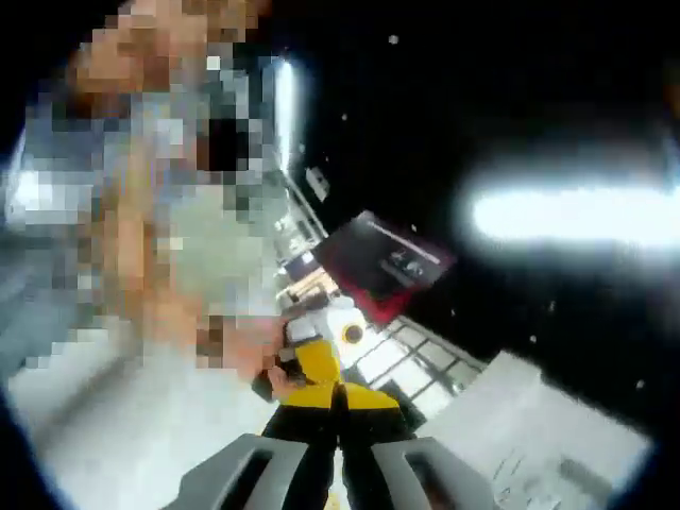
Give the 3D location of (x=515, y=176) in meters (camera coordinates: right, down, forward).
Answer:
(1.302, -0.735, 1.160)

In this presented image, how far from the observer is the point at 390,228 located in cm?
86.1

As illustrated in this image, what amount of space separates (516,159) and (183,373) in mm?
2041

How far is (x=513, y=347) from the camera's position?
81.59 inches

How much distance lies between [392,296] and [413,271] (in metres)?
0.109

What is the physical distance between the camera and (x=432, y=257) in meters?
0.663

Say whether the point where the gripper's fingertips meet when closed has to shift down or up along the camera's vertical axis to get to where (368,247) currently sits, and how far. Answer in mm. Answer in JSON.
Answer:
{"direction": "up", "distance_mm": 164}

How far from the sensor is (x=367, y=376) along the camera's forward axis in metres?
4.070

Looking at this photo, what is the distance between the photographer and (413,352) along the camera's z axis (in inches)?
155.14

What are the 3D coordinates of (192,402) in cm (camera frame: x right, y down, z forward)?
(-30.7, 26.3, 33.2)

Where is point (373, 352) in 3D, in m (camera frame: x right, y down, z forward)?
(0.699, 1.653, 4.578)

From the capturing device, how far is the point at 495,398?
5.701 feet

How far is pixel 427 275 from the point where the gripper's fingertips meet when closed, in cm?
56.3

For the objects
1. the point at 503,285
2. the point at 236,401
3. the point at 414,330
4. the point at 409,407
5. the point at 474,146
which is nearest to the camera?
the point at 236,401

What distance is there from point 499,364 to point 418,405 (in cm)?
146.2

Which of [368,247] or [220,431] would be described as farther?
[368,247]

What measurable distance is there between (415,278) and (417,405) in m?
3.178

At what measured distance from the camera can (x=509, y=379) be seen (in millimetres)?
1797

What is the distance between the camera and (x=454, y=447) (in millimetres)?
1570

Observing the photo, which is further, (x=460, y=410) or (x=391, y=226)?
(x=460, y=410)

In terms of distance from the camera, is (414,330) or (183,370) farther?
(414,330)

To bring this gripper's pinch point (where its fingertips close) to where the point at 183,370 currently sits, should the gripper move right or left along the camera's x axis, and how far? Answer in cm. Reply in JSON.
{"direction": "left", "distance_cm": 36.0}

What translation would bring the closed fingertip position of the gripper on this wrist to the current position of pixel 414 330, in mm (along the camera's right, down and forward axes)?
(1543, 1114, 4296)

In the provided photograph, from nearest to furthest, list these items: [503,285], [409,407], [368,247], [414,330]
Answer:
[368,247], [503,285], [409,407], [414,330]

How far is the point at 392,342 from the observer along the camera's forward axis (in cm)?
450.3

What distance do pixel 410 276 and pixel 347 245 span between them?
0.336m

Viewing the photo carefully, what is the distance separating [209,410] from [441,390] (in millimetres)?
3467
